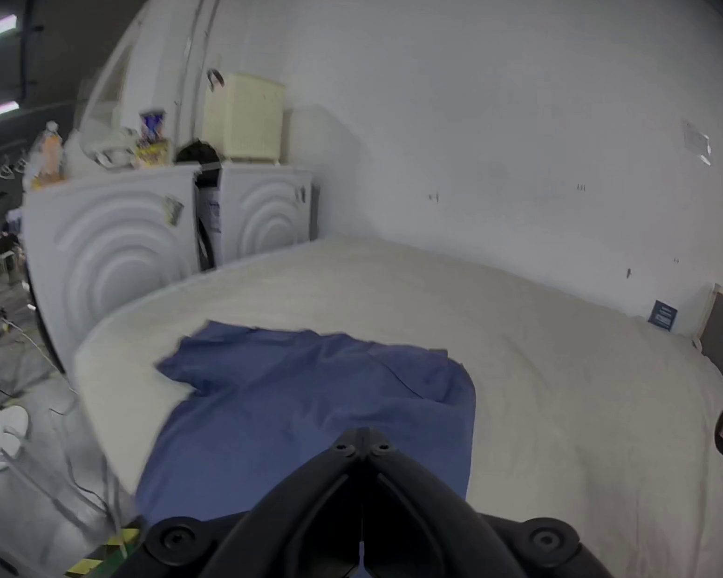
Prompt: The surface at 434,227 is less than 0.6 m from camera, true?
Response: No.

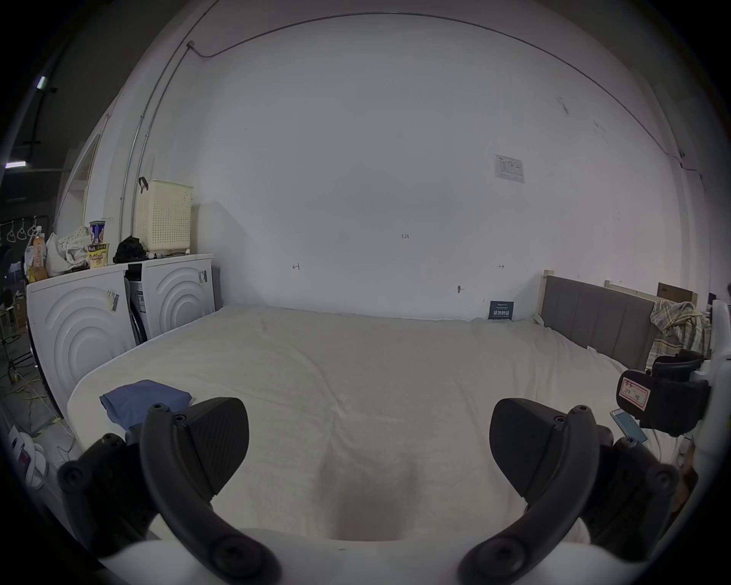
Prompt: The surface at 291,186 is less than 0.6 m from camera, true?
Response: No.

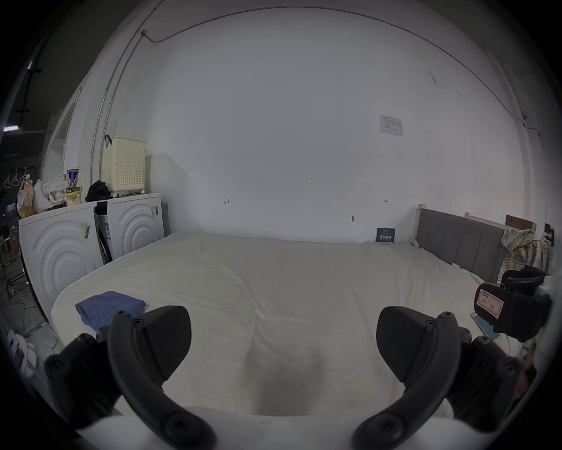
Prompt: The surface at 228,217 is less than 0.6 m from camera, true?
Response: No.

